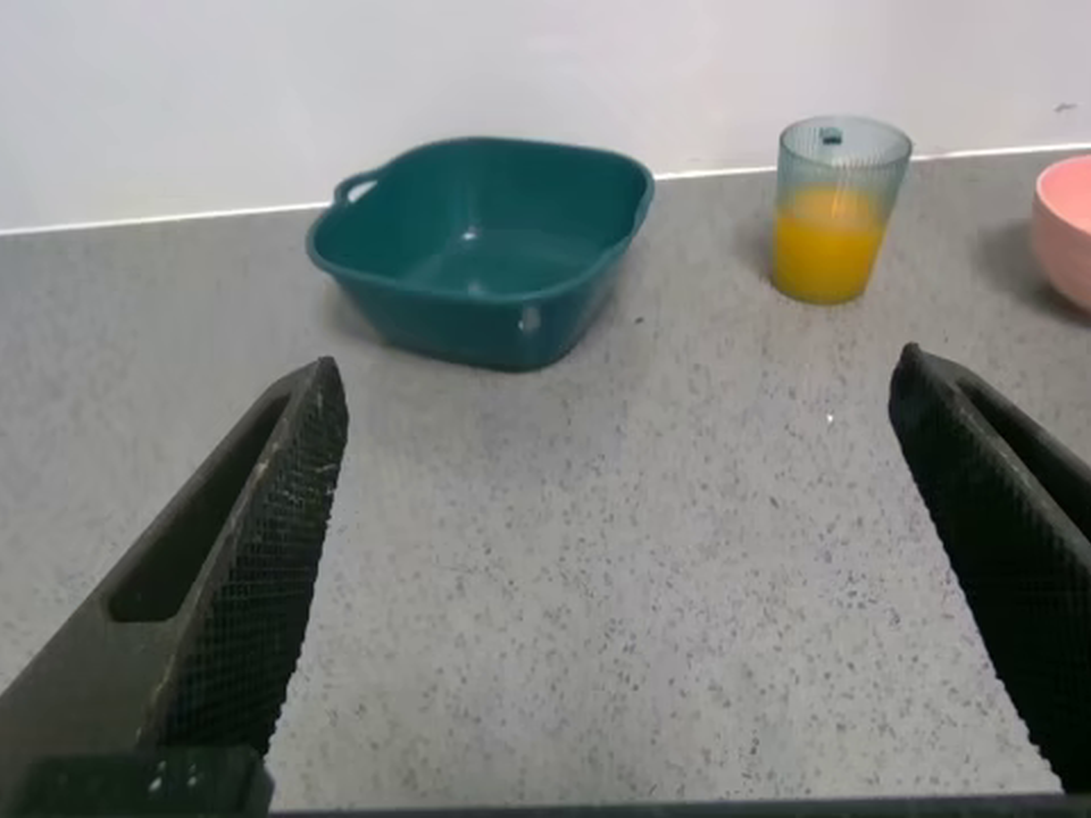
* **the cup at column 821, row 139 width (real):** 7.1 cm
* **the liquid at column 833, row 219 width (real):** 6.8 cm
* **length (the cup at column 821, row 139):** 12.9 cm
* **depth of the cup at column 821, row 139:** 51.2 cm
